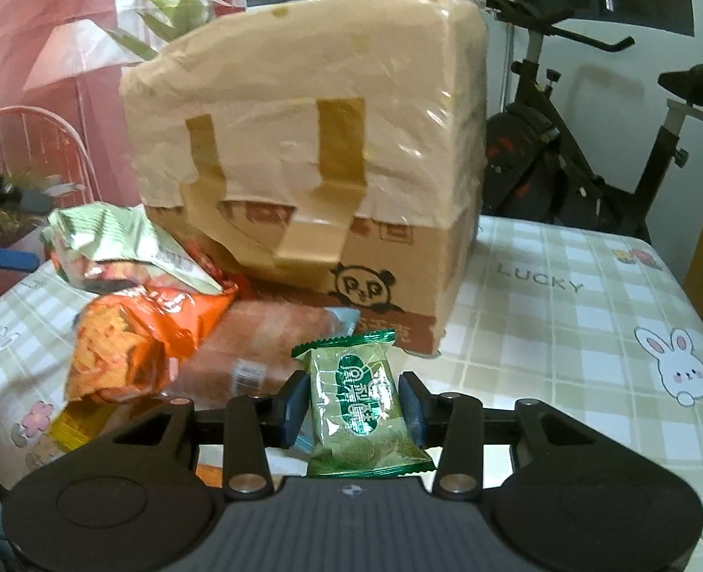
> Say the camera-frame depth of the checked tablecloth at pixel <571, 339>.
approximately 237 millimetres
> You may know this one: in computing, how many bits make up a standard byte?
Eight bits
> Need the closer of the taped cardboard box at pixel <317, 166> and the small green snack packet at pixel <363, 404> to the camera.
the small green snack packet
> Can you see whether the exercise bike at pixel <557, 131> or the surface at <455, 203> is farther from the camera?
the exercise bike at pixel <557, 131>
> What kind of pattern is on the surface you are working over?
It has a pale checked pattern decorated with little cartoon pictures, including a white rabbit.
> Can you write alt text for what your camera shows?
A black gripper holds a small green packet in front of snack bags and a large taped cardboard box.
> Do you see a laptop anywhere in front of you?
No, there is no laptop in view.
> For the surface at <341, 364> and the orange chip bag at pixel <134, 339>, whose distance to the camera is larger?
the orange chip bag at pixel <134, 339>
